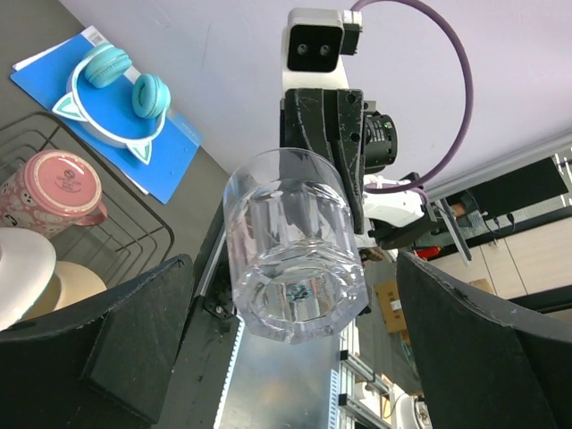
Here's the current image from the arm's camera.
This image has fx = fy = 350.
Input: Scanning sideways across the image, starting from which edge, right or left, would the pink mug turn up later?
Output: right
Input: Measuring x from the photo's centre, increasing to the left, is the pink mug's horizontal error negative or positive?
Output: positive
